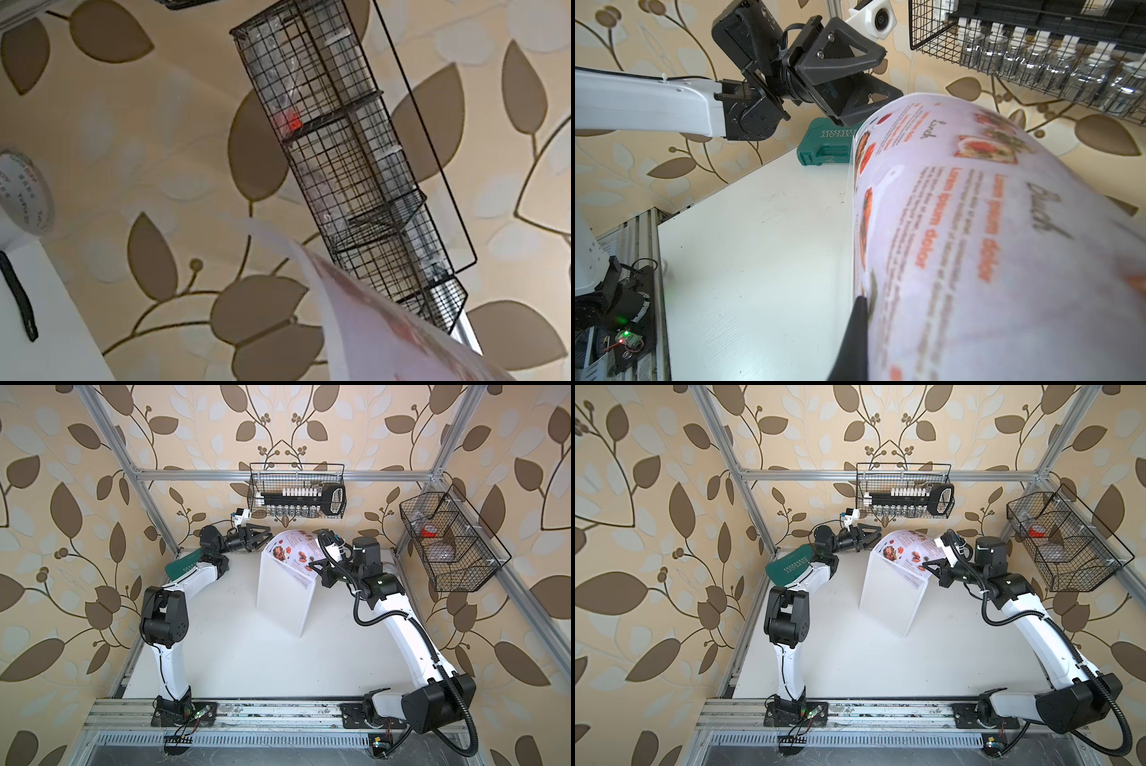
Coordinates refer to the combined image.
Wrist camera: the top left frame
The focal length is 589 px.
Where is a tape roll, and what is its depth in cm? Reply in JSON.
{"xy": [19, 192], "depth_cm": 60.1}
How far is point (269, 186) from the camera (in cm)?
75.5
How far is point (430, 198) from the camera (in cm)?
75.7
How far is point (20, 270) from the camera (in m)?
0.621
